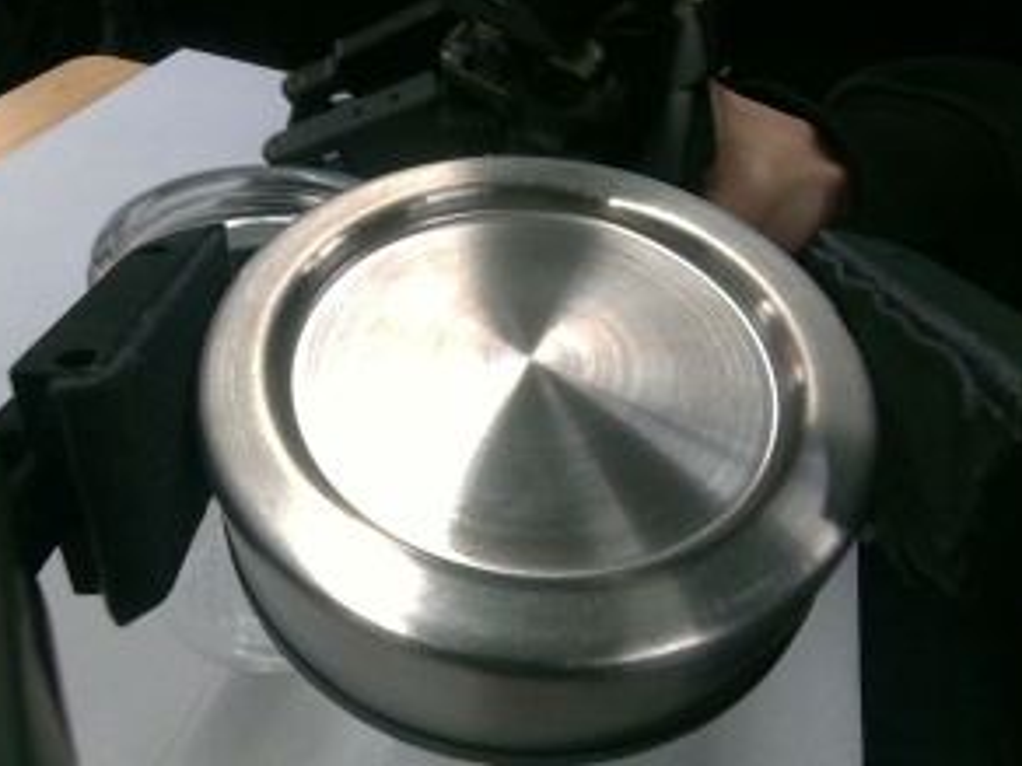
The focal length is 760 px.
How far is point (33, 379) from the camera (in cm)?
7.1
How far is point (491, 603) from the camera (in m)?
0.068
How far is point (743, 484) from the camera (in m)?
0.078
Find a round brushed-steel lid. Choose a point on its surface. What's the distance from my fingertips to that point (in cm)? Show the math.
Where the fingertips would meet: pixel (502, 313), depth ≈ 10.8 cm
Round brushed-steel lid: pixel (537, 393), depth ≈ 8.6 cm
Ahead = object depth - fingertip depth = 8.6 - 10.8 = -2.2 cm
Right of the fingertips ≈ 0.3 cm
Down from the fingertips ≈ 1.0 cm
Total distance = √(ahead² + right² + down²) = √((-2.2)² + 0.3² + 1.0²) = 2.4 cm
